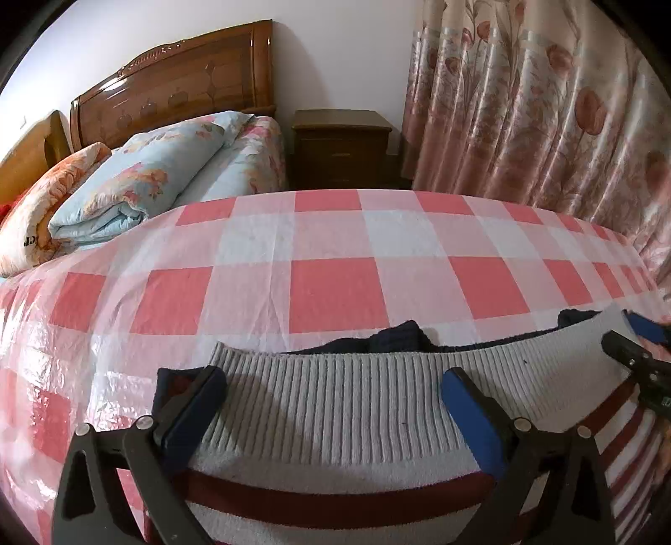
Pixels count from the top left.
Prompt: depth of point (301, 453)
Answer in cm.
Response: Looks like 9.4 centimeters.

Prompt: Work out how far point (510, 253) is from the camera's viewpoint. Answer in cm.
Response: Roughly 18.8 centimeters from the viewpoint.

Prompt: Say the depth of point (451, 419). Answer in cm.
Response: That's 9.9 centimeters.

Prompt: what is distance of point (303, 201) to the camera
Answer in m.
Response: Depth: 0.218 meters.

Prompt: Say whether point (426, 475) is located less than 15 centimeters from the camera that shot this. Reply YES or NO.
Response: YES

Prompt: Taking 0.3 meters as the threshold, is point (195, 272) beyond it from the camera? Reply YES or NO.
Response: NO

